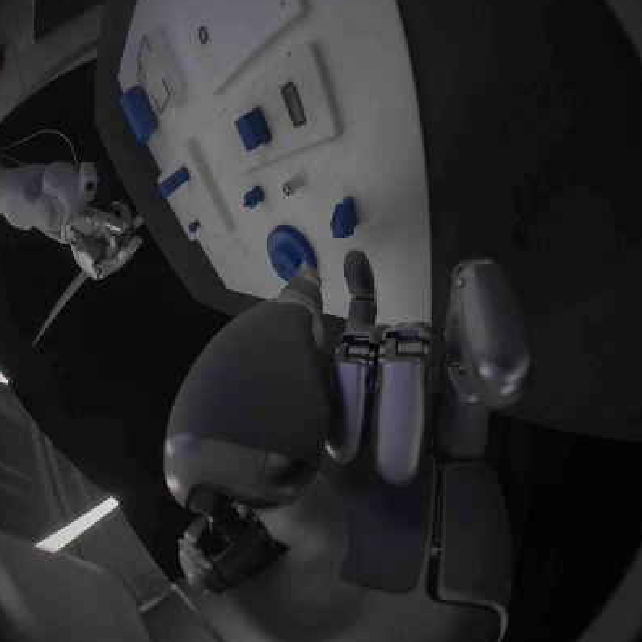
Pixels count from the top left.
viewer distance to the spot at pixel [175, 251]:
508 mm
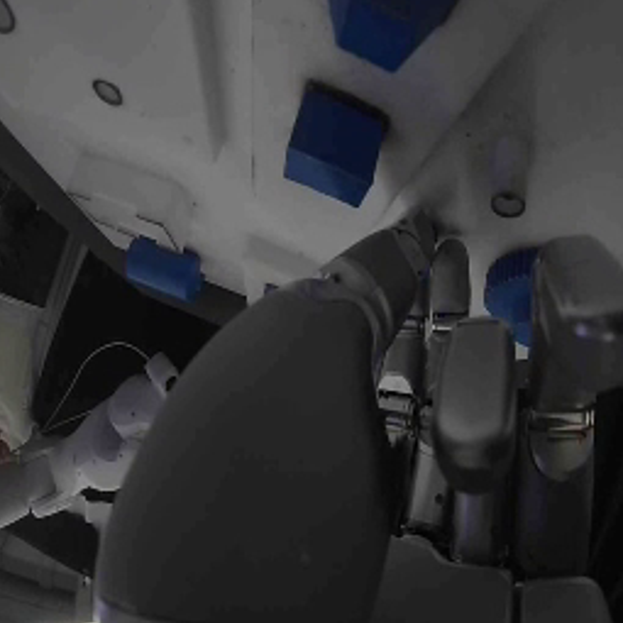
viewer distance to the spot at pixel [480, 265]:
139 mm
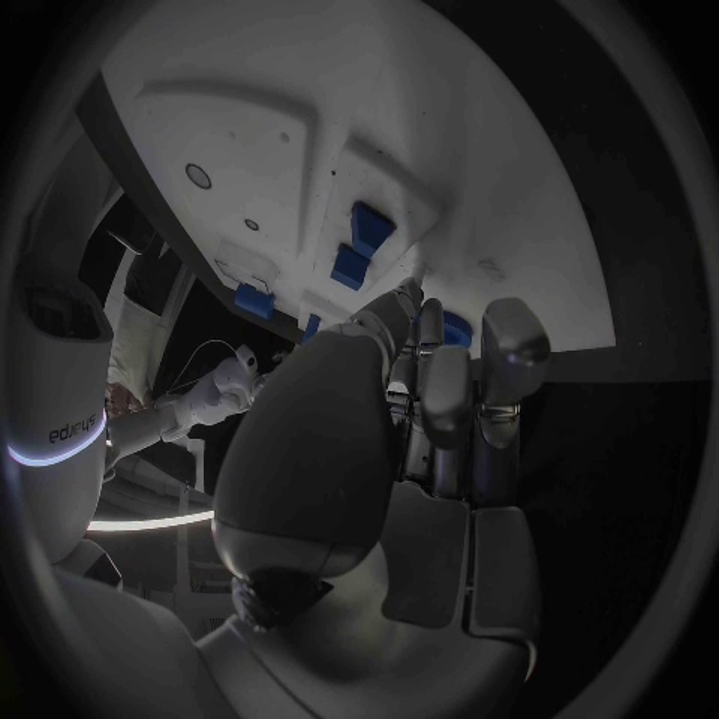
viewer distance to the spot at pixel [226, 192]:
103 mm
